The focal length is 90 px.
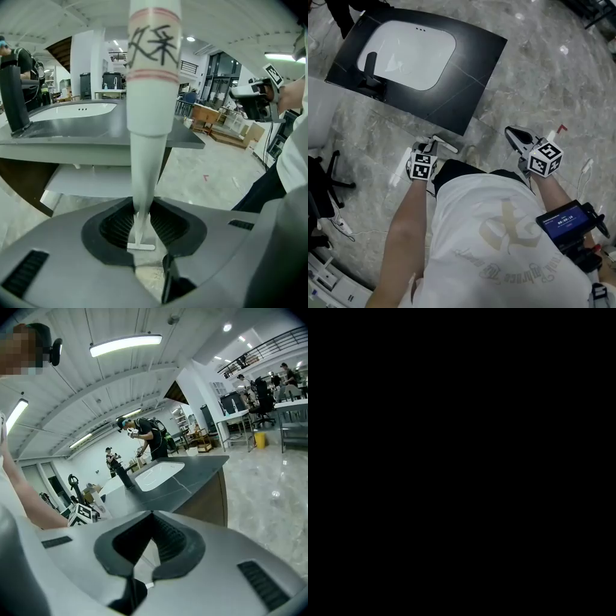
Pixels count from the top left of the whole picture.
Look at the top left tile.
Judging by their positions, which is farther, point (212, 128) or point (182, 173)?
point (212, 128)

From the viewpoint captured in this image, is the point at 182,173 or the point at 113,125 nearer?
the point at 113,125

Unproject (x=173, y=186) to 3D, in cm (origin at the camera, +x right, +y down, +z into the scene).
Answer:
(22.2, 35.6, 98.6)

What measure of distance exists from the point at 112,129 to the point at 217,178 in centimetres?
154.6

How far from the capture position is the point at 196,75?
5559mm

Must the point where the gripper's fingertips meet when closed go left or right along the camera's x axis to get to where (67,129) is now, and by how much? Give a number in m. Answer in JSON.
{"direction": "left", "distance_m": 0.133}

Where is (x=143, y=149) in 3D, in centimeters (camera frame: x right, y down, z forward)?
(-0.8, -0.3, 6.9)

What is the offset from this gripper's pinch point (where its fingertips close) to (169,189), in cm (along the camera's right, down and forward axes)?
(18.4, 32.3, 83.7)

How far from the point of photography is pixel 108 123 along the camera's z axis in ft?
0.492

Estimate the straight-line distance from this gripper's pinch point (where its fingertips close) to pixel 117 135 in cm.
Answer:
8.9

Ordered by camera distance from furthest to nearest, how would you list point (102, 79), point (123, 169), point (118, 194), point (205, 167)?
point (102, 79) → point (205, 167) → point (123, 169) → point (118, 194)

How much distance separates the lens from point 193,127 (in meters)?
2.505

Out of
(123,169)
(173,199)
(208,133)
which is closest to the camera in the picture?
(123,169)

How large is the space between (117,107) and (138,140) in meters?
0.276

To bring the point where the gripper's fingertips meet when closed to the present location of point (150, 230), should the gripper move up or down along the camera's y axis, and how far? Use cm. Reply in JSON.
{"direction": "down", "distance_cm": 55.7}

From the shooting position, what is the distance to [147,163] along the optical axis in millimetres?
73

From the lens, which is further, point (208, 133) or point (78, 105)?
point (208, 133)

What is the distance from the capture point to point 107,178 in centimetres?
64.0

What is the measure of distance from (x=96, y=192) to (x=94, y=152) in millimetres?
573

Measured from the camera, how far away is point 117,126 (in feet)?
0.476

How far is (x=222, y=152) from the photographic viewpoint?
6.386 ft

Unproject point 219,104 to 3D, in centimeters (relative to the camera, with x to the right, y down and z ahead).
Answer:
(391.8, -286.5, 443.4)

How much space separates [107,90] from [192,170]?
2.372m

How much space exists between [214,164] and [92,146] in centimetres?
181.0

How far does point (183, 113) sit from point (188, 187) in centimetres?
278.3

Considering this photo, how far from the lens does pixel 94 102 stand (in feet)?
1.275

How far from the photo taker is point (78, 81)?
5.505 feet
